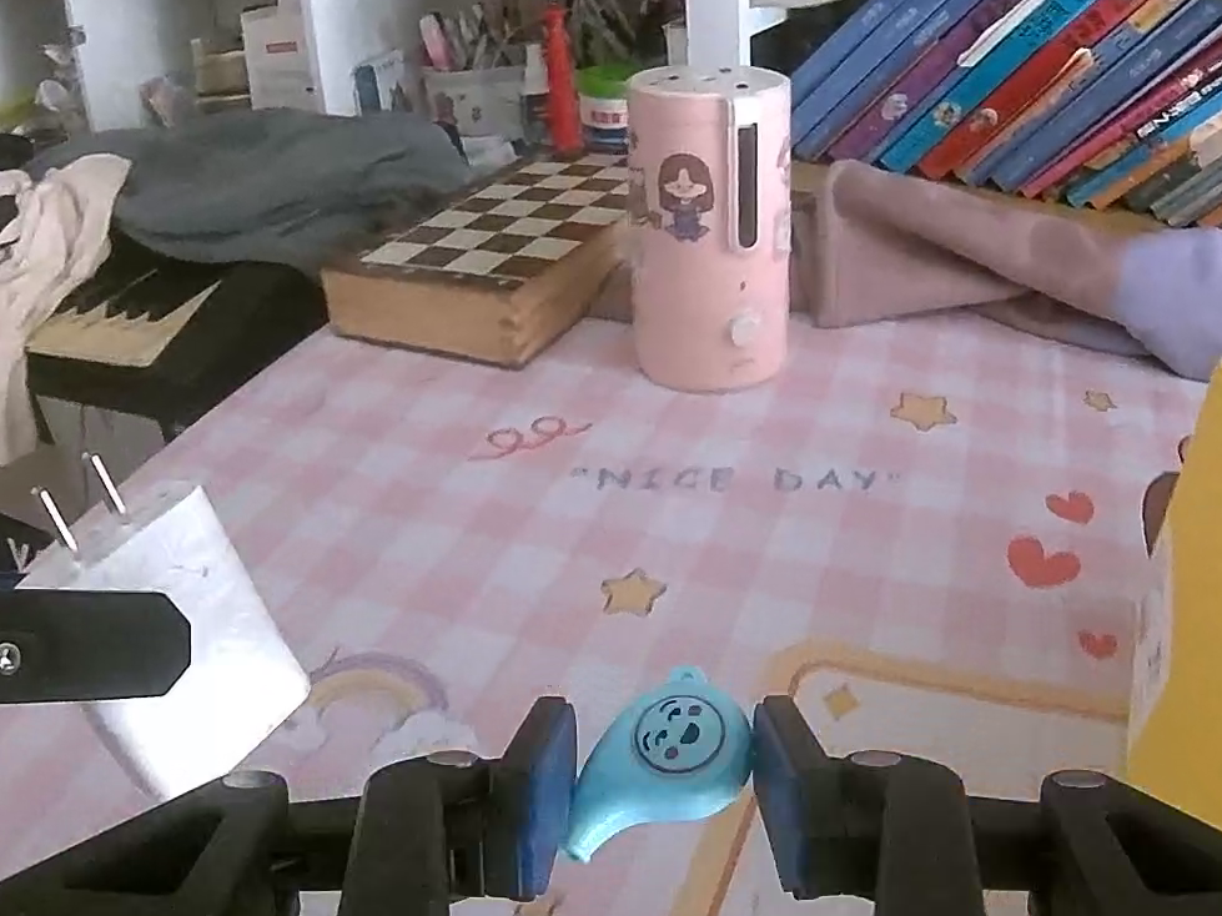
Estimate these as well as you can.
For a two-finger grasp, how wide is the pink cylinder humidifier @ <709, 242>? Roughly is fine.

I'd estimate 0.08 m.

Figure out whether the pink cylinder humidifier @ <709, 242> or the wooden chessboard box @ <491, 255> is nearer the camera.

I'd say the pink cylinder humidifier.

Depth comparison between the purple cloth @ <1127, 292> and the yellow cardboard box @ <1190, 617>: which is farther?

The purple cloth, by depth.

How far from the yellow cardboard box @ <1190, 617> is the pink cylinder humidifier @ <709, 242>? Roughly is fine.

Straight line: 0.29 m.

